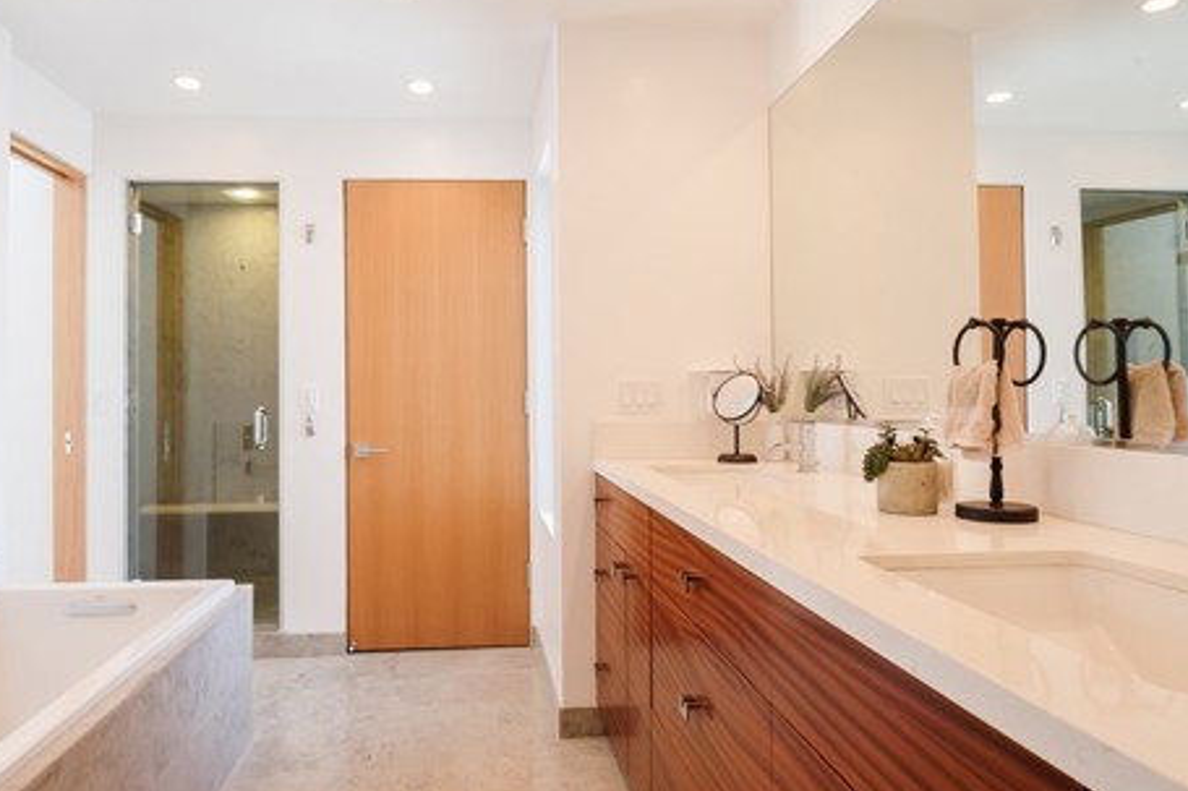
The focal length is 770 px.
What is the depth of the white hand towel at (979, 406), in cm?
142.3
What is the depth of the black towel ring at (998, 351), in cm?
145.7
